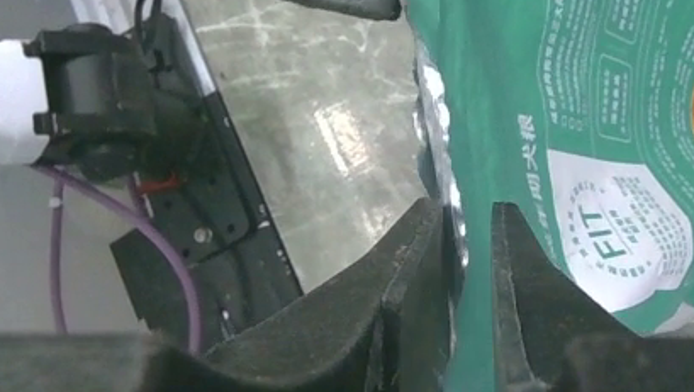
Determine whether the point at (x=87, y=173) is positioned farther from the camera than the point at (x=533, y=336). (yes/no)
Yes.
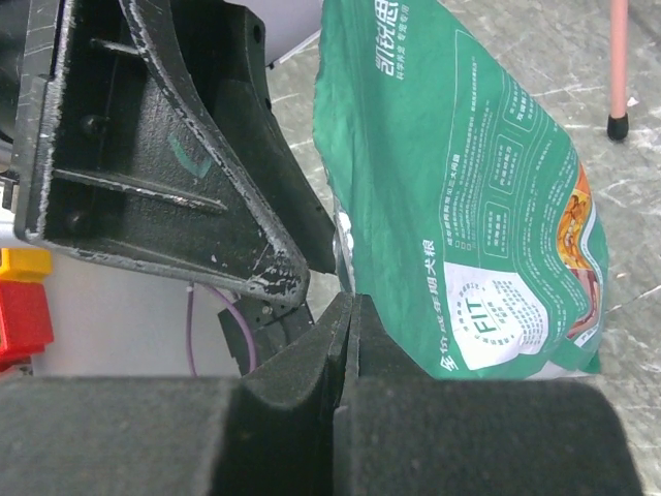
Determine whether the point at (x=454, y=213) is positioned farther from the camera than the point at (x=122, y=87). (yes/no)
Yes.
